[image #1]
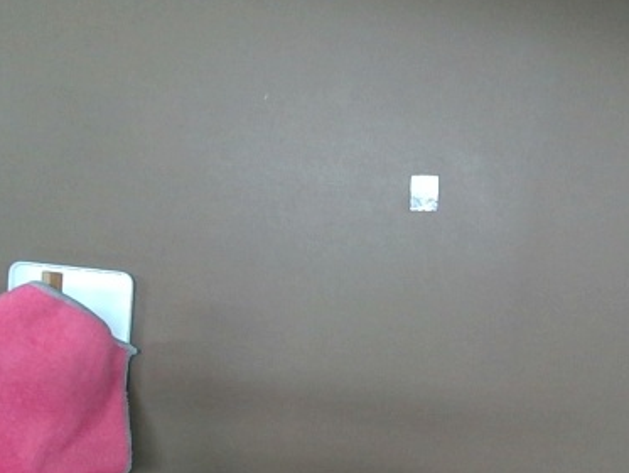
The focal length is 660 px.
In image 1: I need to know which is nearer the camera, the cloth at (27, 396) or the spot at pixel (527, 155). The cloth at (27, 396).
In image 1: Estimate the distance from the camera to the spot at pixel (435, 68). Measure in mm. 582 mm.
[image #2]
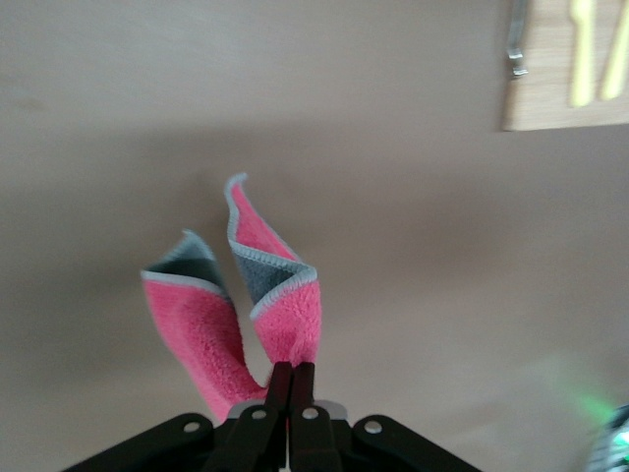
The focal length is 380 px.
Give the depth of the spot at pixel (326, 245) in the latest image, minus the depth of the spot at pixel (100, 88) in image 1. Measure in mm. -127 mm.
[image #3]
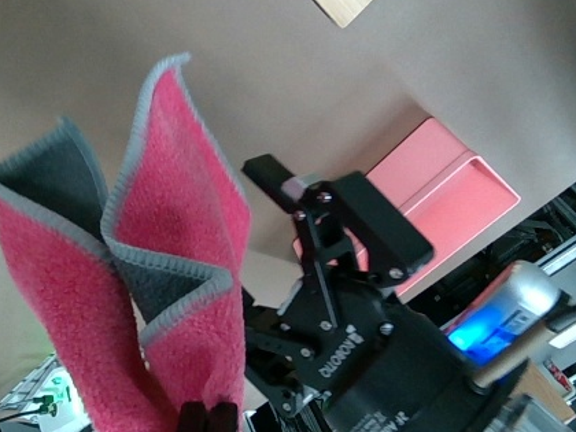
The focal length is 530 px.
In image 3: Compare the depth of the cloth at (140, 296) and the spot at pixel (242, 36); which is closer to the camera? The cloth at (140, 296).
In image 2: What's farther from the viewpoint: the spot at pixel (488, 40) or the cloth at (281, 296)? The spot at pixel (488, 40).
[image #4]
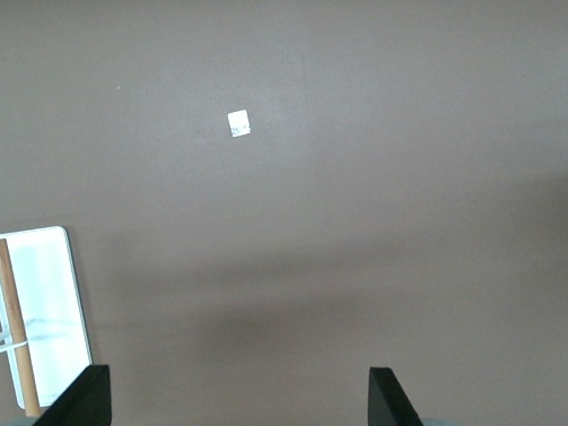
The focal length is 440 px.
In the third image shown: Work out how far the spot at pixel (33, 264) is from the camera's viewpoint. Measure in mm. 152 mm.
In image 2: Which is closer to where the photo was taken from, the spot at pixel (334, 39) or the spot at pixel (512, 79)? The spot at pixel (334, 39).
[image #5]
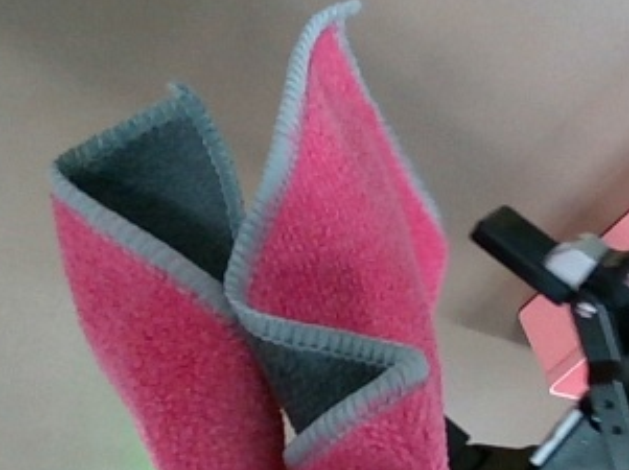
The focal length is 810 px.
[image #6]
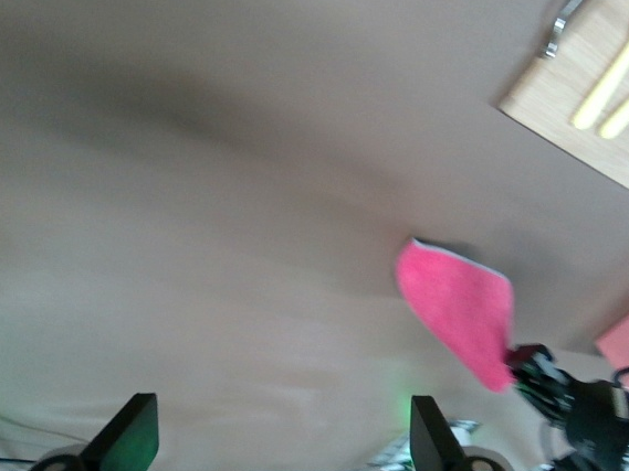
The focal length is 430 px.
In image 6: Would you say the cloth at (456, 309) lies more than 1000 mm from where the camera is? No.
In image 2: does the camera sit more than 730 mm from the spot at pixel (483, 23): No.
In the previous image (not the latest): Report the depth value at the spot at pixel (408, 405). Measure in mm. 152 mm.
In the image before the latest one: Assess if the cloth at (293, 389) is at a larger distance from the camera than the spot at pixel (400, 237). No.
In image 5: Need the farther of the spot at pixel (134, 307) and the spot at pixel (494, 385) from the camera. The spot at pixel (494, 385).
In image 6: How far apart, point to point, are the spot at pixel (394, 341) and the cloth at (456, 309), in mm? 145 mm.
